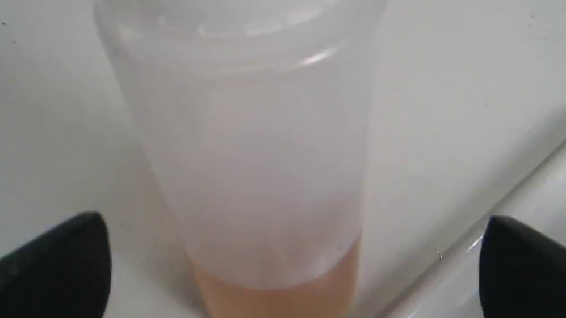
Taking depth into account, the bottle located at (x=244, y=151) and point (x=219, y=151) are 0.6 centimetres apart.
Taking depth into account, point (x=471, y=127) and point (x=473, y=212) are 5.8 centimetres apart.
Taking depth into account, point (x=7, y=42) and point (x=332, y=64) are 21.8 centimetres apart.
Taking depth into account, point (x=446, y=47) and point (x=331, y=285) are 20.0 centimetres apart.
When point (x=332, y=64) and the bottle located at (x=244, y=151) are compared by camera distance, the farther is point (x=332, y=64).
